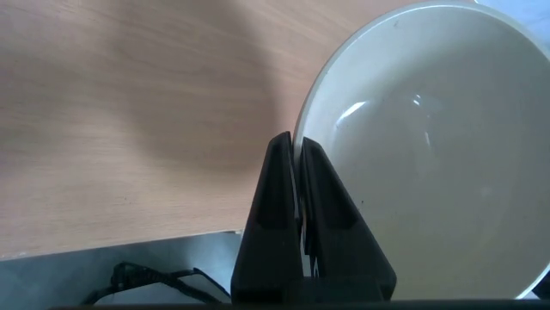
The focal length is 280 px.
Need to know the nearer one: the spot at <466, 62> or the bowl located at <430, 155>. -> spot at <466, 62>
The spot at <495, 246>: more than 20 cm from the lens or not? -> no
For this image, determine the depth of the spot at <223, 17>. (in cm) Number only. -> 21
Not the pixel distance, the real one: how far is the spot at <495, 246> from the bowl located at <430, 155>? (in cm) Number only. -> 6
